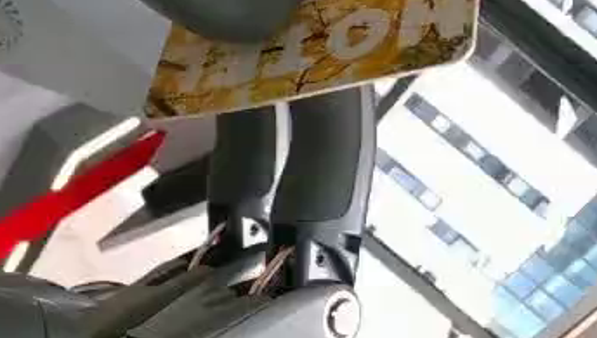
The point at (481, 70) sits thirteen feet from the camera.
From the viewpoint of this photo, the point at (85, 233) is eleven feet away.
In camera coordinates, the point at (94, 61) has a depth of four feet.
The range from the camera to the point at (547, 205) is thirteen feet.
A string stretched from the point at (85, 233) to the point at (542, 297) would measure eight feet.
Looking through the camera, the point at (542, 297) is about fourteen feet away.
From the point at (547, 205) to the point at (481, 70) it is three feet.
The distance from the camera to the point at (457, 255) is fourteen feet.
